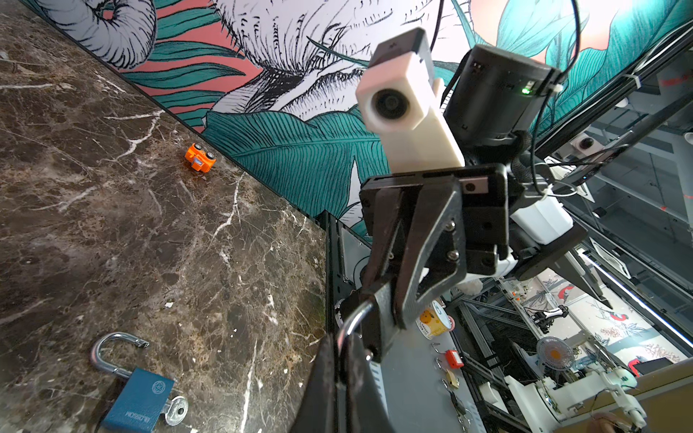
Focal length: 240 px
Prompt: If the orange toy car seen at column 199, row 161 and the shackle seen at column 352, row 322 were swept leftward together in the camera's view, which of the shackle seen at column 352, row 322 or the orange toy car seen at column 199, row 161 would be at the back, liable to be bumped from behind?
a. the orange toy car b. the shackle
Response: b. the shackle

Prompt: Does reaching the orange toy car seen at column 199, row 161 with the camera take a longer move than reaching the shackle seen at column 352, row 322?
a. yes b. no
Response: a. yes

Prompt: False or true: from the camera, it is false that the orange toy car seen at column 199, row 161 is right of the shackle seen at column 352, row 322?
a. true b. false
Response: a. true

